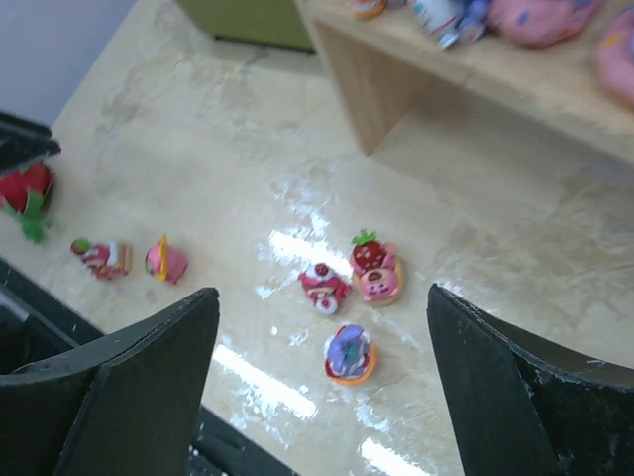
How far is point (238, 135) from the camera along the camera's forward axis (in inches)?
21.28

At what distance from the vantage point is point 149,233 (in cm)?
53.4

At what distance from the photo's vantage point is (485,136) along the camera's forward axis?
0.43m

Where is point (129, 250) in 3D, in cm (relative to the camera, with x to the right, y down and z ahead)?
(-26.7, 0.9, 52.9)

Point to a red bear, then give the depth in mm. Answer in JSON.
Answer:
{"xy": [325, 286], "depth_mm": 379}

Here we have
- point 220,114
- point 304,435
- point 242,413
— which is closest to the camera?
point 304,435

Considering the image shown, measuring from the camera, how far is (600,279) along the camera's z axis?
0.35 metres

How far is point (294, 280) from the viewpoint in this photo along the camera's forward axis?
442 millimetres

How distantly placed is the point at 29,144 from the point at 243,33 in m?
0.34

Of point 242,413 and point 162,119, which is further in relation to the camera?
point 162,119

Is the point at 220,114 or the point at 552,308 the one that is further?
the point at 220,114

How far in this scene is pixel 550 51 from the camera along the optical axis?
200mm

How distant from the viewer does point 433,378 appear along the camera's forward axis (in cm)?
36.5

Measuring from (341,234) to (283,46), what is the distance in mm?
310

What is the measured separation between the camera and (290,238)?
0.46m

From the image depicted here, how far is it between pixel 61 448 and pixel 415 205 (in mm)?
397

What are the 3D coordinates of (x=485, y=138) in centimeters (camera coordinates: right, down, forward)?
(17.6, -11.6, 42.5)

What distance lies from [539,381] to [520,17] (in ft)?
0.61

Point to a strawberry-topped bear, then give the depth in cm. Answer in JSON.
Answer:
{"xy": [374, 266], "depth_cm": 37.5}
